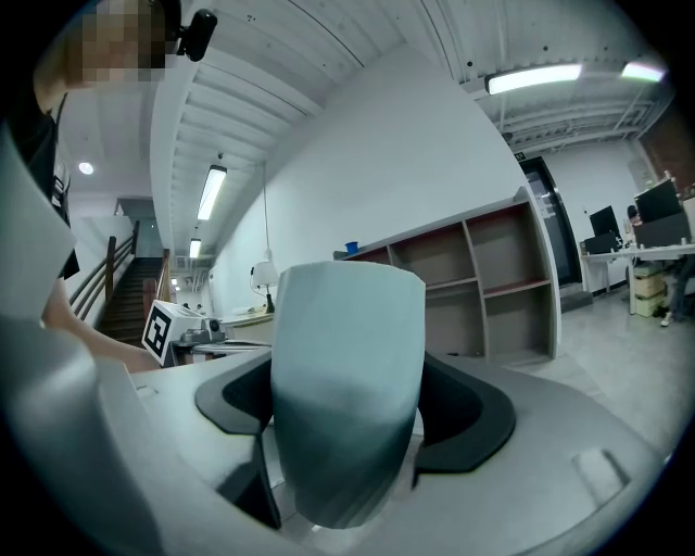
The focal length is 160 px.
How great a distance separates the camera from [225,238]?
275.7 cm

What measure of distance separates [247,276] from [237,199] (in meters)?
1.316

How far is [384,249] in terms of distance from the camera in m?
0.747

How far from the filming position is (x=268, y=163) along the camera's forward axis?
1627 millimetres

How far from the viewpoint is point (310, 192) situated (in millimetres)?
1178

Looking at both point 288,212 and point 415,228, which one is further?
point 288,212

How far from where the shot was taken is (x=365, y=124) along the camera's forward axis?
33.36 inches

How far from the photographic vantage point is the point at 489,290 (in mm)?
505

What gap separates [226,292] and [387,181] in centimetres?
347.0

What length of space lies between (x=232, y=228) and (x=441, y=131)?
3.067 meters

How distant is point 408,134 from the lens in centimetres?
69.8

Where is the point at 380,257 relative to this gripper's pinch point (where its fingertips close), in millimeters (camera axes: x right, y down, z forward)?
(174, -138, 725)

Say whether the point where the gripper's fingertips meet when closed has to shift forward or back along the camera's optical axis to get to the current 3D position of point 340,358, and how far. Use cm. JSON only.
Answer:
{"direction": "back", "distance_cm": 3.4}

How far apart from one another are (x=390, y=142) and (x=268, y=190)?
1403 millimetres

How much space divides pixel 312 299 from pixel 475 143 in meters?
0.960

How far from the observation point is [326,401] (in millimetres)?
72

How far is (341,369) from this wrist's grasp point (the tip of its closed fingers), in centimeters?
3.5

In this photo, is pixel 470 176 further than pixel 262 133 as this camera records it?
No

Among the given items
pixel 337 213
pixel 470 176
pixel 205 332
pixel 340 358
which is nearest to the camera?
pixel 340 358

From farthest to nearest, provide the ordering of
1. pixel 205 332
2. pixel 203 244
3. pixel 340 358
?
pixel 203 244, pixel 205 332, pixel 340 358

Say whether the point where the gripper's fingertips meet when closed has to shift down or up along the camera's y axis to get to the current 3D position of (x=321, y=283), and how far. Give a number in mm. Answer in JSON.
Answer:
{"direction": "up", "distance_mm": 48}

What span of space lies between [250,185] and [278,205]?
104.5 centimetres

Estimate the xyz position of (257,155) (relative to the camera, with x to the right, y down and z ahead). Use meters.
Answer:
(-1.103, -1.451, 1.602)

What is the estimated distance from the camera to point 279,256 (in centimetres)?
146.7

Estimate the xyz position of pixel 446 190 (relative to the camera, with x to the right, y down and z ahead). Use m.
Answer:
(0.446, -0.379, 0.630)

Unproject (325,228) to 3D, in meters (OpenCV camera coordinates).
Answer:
(-0.157, -0.313, 1.093)

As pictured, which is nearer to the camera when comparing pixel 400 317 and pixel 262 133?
pixel 400 317
